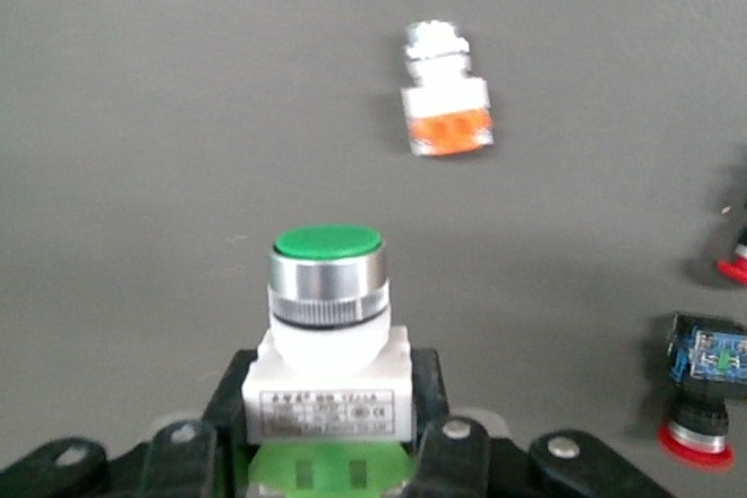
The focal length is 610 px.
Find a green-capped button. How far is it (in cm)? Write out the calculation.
Pixel: (316, 242)
Opposite edges: (275, 242), (381, 242)
Apparent span = 381 − 275 = 106 px
Physical span ≈ 2.5 cm
Depth = focal length × physical span / apparent span = 610 × 2.5 / 106 = 14.4 cm
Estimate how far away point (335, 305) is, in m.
0.131
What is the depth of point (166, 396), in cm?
36.2
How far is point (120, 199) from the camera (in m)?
0.341
